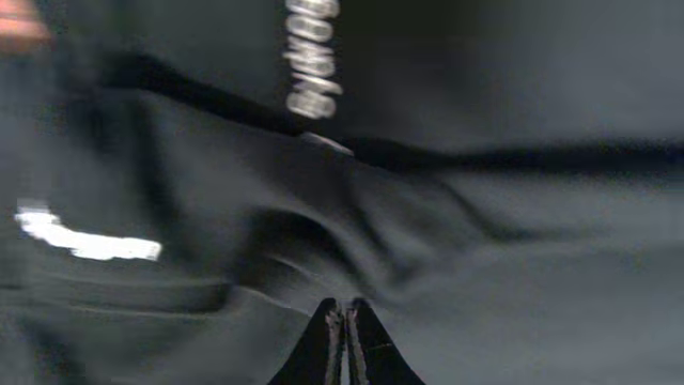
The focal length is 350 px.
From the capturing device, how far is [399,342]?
16.2 centimetres

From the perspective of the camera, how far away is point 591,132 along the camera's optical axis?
0.141 m

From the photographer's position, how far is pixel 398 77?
0.135m

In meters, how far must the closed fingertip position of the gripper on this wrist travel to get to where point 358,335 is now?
0.024

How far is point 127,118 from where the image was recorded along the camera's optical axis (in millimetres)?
139

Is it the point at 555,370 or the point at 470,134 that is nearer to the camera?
the point at 470,134

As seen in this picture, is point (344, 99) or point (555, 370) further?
point (555, 370)

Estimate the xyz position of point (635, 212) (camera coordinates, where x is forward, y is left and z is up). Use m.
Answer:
(0.145, -0.123, -0.008)

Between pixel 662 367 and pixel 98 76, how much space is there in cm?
28.3

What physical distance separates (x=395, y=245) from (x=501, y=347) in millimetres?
73

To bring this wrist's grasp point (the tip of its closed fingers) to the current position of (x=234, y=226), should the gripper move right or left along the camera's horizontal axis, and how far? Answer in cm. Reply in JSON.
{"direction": "left", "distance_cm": 4.6}

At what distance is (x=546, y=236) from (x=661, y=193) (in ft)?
0.165

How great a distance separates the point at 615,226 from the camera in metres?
0.146

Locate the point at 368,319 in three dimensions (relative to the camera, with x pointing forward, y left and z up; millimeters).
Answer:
(79, -5, -29)

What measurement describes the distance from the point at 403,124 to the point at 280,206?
61mm

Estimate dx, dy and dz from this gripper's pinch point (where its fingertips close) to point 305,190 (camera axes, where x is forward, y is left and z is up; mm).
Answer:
(49, 16, 35)

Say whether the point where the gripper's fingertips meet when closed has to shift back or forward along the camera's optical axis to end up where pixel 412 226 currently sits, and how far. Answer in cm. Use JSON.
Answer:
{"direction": "forward", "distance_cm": 5.1}

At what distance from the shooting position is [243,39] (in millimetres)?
135

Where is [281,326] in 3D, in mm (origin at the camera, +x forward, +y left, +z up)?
(153, 28, -59)

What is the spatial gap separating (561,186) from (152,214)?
0.172m

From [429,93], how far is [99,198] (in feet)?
0.464

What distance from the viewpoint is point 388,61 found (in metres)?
0.134

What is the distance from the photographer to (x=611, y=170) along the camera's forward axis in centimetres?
14.3

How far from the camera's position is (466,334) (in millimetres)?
160
